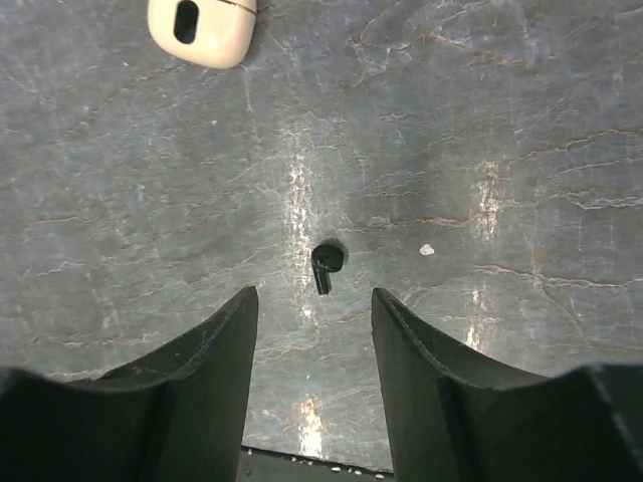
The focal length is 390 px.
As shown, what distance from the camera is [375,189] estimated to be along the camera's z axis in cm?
20.7

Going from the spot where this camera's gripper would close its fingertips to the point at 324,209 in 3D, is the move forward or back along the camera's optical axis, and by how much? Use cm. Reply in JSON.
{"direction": "forward", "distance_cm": 6.7}

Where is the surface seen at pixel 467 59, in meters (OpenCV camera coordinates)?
(0.069, -0.085, 0.181)

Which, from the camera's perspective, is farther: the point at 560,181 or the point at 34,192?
the point at 34,192

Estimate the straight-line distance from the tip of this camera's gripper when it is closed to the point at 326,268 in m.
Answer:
0.069

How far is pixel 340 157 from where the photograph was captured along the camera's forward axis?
0.207 metres

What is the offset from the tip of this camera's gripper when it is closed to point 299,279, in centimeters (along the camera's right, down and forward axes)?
(-1.0, 0.1, 8.2)

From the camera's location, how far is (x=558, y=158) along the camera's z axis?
0.598 feet

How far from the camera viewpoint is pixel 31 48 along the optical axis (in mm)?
235

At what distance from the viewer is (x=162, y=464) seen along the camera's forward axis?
0.201 ft

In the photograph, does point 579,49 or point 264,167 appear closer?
point 579,49

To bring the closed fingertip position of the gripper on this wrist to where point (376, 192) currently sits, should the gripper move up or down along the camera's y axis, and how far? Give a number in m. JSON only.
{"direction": "up", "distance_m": 0.047}

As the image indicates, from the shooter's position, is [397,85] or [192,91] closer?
[397,85]

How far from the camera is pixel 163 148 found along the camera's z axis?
23.0cm

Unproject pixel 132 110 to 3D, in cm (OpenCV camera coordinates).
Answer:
(-11.0, -7.7, 22.9)

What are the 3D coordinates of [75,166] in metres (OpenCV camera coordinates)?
(-0.156, -0.048, 0.249)

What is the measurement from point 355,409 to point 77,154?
237mm

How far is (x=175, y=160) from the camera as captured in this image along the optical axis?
0.756 feet

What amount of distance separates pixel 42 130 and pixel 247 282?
0.540 feet

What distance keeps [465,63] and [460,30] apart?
0.015 m

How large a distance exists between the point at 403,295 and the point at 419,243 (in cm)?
3.1

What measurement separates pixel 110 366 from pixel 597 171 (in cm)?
32.7

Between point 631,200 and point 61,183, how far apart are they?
0.323 m

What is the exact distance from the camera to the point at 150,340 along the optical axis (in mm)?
271

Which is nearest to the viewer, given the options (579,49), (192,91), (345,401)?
(579,49)

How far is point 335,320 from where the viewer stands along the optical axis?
23.2 centimetres

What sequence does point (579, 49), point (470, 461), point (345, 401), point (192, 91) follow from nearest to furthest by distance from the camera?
1. point (470, 461)
2. point (579, 49)
3. point (192, 91)
4. point (345, 401)
